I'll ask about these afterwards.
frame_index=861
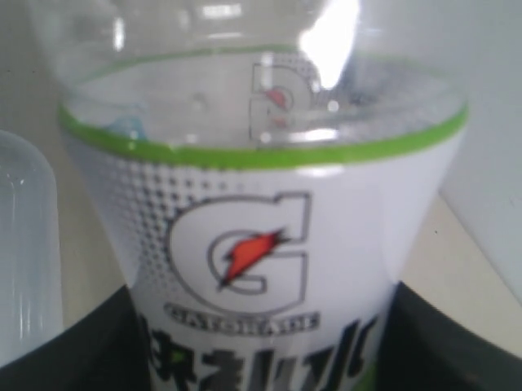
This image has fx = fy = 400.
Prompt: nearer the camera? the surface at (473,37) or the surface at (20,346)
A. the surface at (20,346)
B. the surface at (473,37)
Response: A.

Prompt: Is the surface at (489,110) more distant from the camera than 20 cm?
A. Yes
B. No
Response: A.

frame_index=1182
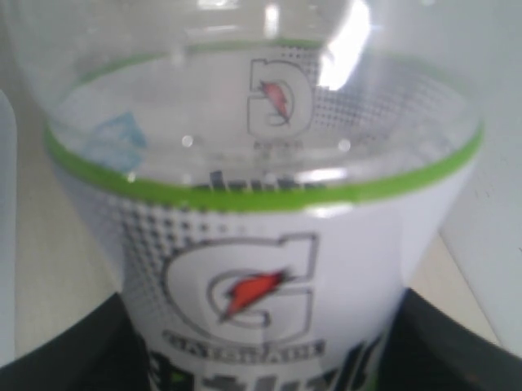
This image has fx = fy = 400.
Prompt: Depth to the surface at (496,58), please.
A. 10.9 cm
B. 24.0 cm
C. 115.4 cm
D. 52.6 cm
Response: B.

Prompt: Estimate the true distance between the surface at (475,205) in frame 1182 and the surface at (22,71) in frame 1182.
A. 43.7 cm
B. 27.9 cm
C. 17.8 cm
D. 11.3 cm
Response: B.

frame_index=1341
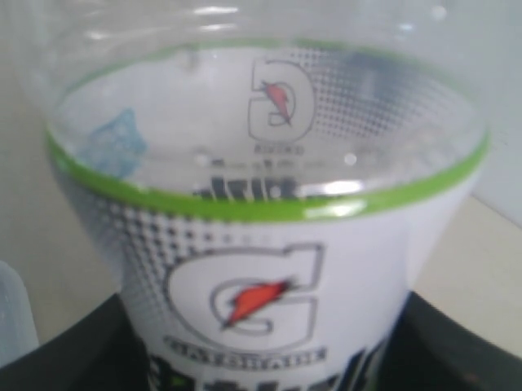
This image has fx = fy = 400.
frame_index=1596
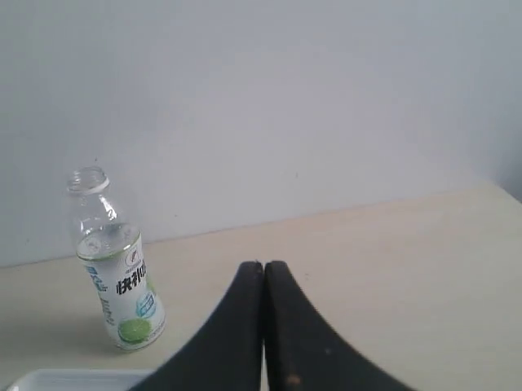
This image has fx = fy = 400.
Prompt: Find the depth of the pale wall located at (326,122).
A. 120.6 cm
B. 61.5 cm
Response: B.

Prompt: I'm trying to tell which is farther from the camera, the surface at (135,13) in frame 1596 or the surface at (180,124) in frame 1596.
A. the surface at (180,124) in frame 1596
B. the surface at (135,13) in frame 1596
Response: A.

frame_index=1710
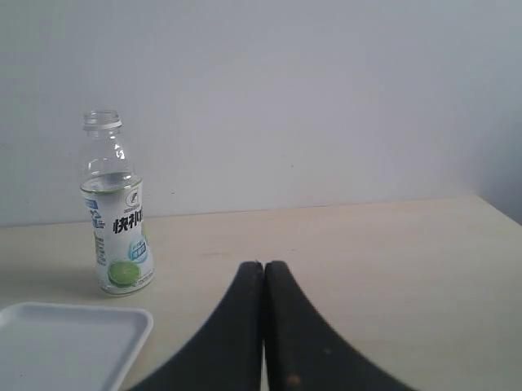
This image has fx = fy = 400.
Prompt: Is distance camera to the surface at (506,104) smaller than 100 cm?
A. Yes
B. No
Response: A.

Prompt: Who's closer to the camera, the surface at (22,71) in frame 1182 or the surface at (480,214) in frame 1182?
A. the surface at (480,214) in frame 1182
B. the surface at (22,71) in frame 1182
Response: B.

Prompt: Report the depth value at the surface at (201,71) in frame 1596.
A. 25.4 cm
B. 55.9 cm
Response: B.

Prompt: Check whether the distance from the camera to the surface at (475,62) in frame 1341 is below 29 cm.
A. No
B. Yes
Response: B.

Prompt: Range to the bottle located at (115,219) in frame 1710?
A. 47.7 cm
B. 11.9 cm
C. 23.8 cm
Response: A.

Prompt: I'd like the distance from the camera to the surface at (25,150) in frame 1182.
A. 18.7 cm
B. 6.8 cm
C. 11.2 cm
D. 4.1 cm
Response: A.

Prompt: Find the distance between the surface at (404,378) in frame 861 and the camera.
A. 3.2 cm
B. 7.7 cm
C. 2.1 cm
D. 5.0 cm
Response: B.

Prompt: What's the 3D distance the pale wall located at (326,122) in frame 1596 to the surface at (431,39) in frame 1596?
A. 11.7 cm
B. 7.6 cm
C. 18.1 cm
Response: C.

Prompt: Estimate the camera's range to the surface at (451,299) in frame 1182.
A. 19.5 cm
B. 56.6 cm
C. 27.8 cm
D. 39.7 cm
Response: C.

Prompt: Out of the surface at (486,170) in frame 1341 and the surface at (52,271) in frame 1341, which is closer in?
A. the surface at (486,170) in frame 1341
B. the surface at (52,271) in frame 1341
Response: B.

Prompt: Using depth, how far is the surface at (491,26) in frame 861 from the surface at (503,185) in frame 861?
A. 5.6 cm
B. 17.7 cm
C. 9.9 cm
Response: C.

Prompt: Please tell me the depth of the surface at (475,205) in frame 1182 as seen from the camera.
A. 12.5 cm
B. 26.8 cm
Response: B.

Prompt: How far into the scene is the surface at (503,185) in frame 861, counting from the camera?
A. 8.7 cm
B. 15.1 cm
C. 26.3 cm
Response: C.

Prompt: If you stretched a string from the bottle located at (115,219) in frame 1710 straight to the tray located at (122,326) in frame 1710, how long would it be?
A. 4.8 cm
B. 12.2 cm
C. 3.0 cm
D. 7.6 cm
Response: B.

